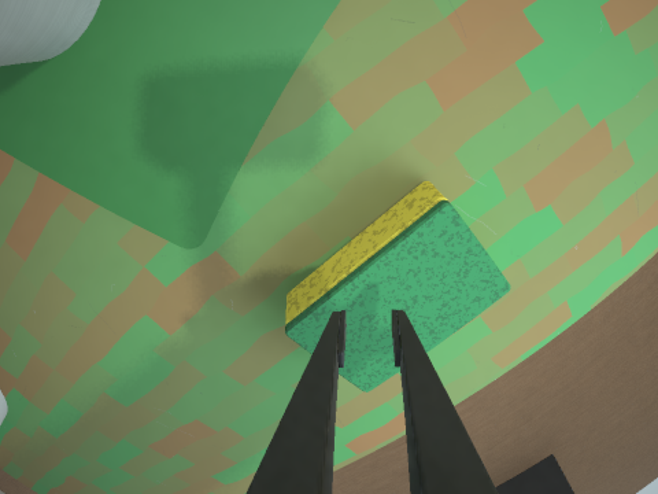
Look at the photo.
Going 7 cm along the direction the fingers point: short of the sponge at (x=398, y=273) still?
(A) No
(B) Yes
(A)
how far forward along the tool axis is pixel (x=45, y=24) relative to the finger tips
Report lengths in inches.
0.5 in
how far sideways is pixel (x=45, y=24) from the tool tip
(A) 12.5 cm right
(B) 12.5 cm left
(B)
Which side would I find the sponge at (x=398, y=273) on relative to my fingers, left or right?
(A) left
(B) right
(B)
